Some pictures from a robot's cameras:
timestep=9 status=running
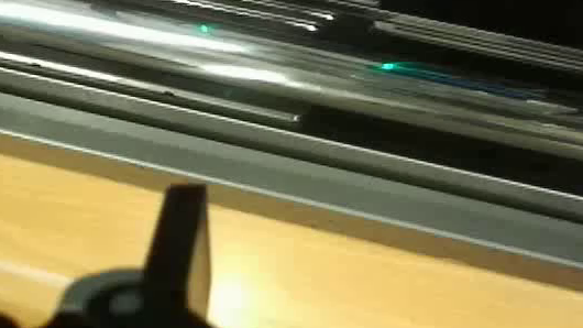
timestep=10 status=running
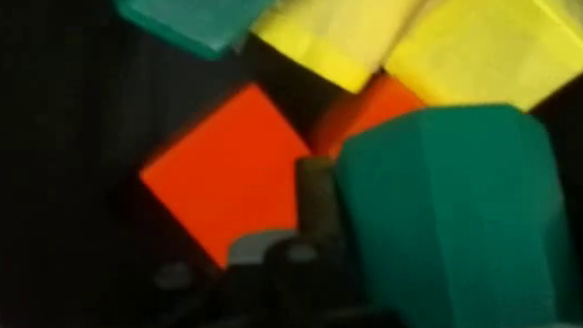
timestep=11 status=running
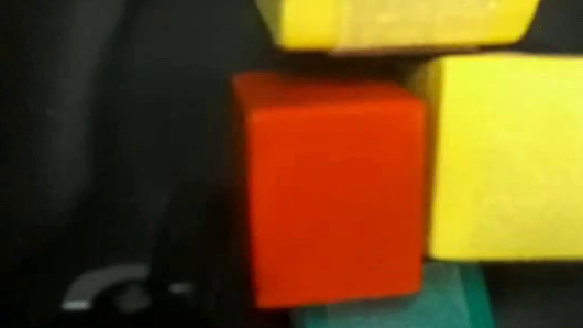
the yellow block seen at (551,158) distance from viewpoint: 0.131 m
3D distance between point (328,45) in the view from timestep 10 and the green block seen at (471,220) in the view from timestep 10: 0.067 m
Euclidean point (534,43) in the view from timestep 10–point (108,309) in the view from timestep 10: 0.115 m
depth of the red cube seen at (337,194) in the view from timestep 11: 0.129 m
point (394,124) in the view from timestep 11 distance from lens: 0.126 m
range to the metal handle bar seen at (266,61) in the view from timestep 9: 0.320 m
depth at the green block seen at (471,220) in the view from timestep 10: 0.136 m
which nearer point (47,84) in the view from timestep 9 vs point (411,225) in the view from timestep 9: point (411,225) in the view from timestep 9
